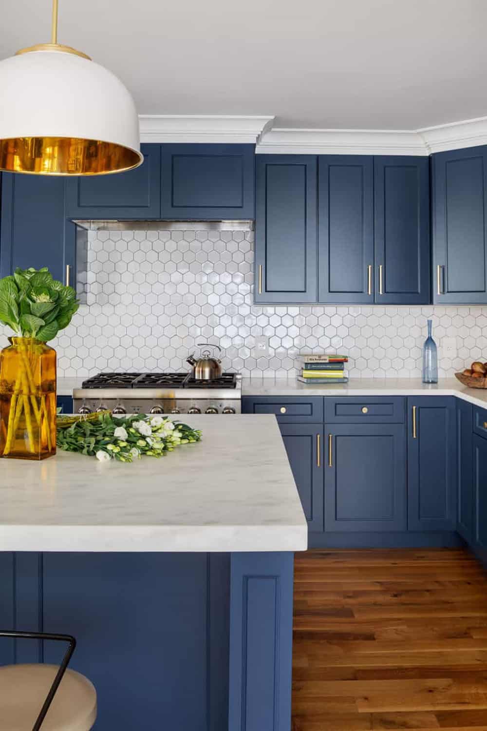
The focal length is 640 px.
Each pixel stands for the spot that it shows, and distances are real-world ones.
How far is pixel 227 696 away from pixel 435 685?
3.67ft

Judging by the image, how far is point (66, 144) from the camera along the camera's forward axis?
1.67m

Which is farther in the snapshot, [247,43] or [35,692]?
[247,43]

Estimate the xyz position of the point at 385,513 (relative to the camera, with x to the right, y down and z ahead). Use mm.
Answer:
(849, 884, 3854)

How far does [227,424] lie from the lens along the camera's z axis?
2400 mm

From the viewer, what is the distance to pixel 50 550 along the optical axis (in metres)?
1.16

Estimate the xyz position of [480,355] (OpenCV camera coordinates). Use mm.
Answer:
(1609, -71, 4375)

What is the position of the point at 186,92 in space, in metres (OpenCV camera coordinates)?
(-0.30, -1.43, 3.37)

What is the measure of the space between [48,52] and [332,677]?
7.35 feet

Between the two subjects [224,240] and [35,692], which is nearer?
[35,692]

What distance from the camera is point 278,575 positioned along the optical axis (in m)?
1.29

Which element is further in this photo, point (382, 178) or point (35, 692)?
point (382, 178)

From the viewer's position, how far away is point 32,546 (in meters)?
1.17

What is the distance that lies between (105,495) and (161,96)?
8.80 feet

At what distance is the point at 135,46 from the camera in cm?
284

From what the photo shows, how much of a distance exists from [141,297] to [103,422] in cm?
240

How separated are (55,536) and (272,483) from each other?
21.2 inches

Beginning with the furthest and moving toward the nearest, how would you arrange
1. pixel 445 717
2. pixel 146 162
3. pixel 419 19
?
1. pixel 146 162
2. pixel 419 19
3. pixel 445 717

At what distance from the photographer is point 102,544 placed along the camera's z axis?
1166 mm

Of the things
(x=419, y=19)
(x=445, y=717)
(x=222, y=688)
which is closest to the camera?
(x=222, y=688)

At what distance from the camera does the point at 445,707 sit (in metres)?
2.22

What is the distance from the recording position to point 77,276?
4000 millimetres

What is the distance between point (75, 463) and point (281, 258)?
2.58 m
